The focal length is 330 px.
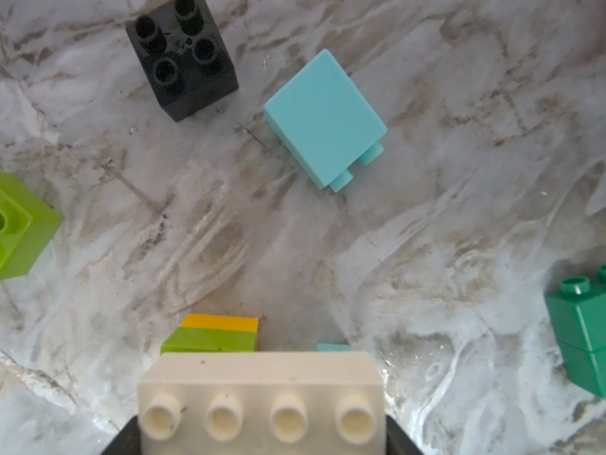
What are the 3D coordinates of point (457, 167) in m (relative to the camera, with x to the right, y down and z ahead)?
(0.065, -0.024, 0.152)

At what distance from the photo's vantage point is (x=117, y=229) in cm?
13.8

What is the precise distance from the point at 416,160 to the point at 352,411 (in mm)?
105

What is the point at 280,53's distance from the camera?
0.473ft

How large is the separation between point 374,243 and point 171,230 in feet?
0.297

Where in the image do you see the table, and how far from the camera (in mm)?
(459,210), 152 mm

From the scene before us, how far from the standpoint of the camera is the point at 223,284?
142 mm

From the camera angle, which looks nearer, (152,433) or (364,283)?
(152,433)

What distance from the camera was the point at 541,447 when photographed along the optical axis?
15.7 centimetres

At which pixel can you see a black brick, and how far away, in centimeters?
(183, 53), 12.2 centimeters

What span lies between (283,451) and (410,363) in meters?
0.089

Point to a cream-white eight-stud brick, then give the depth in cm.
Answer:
[260,386], 8.0 cm

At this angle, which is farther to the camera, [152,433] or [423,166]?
[423,166]

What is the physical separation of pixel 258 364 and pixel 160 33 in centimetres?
11.3

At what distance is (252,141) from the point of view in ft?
0.470

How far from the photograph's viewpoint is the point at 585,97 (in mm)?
156

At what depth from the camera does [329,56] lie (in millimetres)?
130

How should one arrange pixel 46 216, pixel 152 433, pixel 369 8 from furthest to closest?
pixel 369 8 → pixel 46 216 → pixel 152 433

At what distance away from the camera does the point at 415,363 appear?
0.151 meters

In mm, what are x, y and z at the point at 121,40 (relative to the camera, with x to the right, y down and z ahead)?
(-80, -76, 137)

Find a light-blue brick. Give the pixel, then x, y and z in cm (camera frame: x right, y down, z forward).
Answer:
(325, 119), at (0.8, -3.9, 13.0)
